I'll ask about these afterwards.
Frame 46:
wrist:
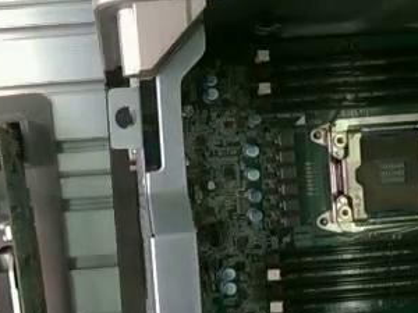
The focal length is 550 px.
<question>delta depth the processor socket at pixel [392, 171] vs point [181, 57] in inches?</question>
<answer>5.9</answer>
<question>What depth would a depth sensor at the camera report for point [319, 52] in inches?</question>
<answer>14.7</answer>
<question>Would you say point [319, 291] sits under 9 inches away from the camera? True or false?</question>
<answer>false</answer>
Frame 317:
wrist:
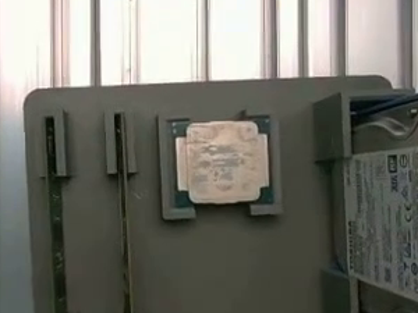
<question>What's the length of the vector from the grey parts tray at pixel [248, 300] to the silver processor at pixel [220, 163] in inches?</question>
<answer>3.1</answer>
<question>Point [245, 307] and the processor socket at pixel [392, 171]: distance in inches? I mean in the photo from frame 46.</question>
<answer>5.1</answer>
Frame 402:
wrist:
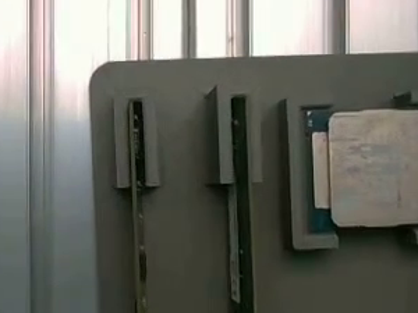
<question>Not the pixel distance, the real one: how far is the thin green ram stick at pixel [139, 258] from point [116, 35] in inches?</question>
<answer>3.5</answer>
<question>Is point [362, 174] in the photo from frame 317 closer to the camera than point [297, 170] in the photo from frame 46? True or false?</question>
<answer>true</answer>
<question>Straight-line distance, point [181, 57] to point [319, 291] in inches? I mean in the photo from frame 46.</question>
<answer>8.1</answer>
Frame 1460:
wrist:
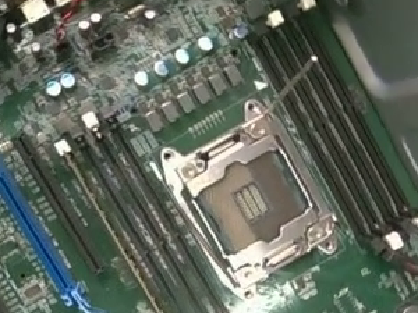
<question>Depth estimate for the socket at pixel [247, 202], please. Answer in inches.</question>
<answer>12.8</answer>
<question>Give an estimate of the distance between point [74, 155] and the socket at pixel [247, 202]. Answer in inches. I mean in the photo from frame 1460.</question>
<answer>4.1</answer>
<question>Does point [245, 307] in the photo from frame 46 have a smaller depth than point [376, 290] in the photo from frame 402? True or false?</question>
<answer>false</answer>
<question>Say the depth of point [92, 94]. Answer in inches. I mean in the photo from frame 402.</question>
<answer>8.4</answer>
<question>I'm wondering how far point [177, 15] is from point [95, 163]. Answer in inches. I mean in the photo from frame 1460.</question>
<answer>3.8</answer>
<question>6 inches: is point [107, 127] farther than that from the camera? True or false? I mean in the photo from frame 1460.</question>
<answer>true</answer>
